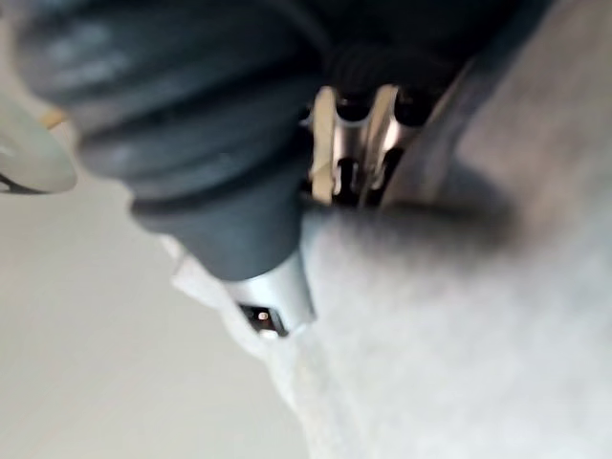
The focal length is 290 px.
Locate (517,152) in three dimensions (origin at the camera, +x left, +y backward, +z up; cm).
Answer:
(-5.5, -7.1, 2.2)

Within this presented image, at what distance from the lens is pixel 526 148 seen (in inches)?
2.76

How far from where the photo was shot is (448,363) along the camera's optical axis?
7.7cm

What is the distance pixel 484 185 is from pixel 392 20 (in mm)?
48

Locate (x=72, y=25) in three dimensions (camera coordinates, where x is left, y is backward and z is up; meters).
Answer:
(0.037, -0.046, 0.035)

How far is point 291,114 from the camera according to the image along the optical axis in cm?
6.2

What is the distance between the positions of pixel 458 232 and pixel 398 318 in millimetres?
30

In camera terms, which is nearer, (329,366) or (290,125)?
(290,125)

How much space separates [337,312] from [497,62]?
0.085 meters

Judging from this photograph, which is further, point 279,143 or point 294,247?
point 294,247

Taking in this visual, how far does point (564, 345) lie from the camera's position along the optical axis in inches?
2.38

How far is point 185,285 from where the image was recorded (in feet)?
0.434

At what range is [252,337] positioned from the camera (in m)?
0.125

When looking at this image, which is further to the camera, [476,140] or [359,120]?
[359,120]

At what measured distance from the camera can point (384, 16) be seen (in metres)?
0.070

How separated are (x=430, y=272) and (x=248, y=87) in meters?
0.065

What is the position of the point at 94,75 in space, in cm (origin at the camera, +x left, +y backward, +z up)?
(3.5, -5.0, 2.9)

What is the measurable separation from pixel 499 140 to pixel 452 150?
0.036ft

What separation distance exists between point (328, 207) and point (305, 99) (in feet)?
0.121

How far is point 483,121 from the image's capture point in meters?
0.077

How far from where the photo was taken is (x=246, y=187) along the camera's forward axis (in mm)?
64
